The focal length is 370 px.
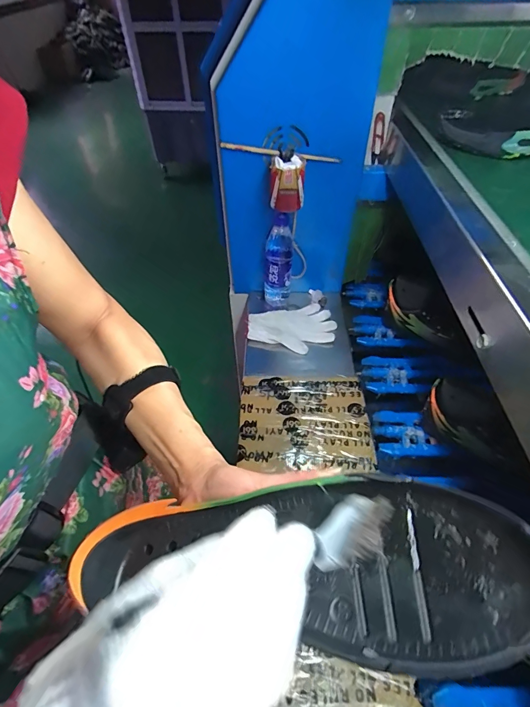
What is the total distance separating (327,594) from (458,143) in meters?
0.674

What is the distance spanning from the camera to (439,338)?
81.1 centimetres

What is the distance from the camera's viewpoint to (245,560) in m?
0.200

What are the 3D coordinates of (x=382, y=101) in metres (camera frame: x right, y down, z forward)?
(0.214, -0.458, 0.669)

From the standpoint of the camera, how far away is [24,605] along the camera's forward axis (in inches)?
11.32

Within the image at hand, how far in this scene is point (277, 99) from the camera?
80.5 centimetres

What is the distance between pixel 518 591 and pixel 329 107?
2.732ft

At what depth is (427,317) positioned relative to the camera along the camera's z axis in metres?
0.810

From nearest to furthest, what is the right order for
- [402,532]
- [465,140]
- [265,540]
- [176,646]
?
[176,646] < [265,540] < [402,532] < [465,140]

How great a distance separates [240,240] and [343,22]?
0.430 metres

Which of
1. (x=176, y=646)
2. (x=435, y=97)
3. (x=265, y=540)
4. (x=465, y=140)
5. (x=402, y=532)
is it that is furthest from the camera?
(x=435, y=97)

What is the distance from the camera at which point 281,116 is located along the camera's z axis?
0.829m

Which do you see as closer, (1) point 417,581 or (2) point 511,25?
(1) point 417,581

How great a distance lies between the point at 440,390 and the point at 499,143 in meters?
0.393

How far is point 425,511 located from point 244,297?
2.589 feet

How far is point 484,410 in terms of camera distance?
1.917ft

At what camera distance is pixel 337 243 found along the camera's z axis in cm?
90.1

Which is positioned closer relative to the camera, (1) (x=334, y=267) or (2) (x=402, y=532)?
(2) (x=402, y=532)

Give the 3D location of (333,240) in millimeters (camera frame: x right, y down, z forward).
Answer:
(168, -277, 904)

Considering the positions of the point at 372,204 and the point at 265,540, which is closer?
the point at 265,540

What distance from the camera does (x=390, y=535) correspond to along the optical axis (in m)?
0.234

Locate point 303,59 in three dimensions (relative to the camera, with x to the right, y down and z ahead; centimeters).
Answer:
(7.3, -56.6, 70.9)

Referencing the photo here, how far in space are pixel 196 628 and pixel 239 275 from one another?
2.713 feet
